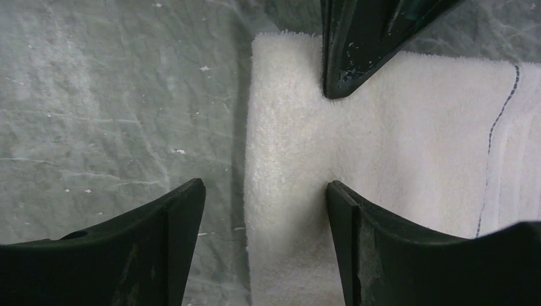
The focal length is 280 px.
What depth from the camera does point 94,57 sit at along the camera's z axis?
0.447 feet

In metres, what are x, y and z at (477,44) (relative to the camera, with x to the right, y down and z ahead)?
(0.140, -0.075, 0.190)

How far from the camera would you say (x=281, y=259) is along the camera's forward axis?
0.163 metres

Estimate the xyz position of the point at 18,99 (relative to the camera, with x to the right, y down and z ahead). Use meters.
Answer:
(-0.123, -0.025, 0.131)

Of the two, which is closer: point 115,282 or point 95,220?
point 115,282

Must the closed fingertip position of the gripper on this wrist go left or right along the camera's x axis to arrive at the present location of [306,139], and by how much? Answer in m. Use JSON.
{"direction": "right", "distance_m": 0.023}

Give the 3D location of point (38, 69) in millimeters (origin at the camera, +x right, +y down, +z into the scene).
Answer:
(-114, -40, 131)

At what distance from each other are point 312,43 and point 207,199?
10.6 cm

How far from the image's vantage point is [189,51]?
147 millimetres

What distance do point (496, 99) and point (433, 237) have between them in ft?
0.490

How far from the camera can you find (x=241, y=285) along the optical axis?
0.168 metres

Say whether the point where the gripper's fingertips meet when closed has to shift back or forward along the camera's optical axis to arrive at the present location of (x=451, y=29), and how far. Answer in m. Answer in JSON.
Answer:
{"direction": "forward", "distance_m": 0.034}

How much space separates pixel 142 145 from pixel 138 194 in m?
0.027

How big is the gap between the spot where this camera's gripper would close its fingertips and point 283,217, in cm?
2.4

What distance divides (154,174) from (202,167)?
26 mm

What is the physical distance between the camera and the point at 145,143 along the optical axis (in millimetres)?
146

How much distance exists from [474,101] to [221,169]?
157 mm

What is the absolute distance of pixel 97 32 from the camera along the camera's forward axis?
135 millimetres

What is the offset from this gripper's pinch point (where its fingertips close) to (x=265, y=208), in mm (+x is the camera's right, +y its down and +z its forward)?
(0, 13, 8)

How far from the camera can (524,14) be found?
19.7 cm

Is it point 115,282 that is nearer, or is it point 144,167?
point 115,282

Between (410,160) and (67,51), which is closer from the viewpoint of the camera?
(67,51)

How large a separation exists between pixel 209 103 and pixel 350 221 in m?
0.097

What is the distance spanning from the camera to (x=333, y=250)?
0.551 ft

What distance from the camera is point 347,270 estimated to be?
105 mm
